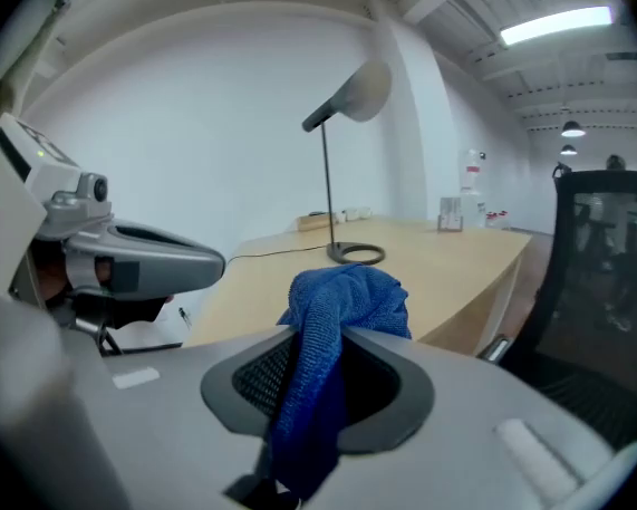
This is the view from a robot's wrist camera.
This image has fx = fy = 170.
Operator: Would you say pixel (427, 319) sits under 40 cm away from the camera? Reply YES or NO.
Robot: YES
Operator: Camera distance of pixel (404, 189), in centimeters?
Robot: ~124.2 cm
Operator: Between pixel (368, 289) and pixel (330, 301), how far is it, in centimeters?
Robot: ~3.2 cm
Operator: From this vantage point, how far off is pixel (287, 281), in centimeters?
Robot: ~41.0 cm
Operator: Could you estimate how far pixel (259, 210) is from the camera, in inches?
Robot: ~41.1 in
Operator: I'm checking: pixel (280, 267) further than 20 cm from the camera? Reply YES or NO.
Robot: YES
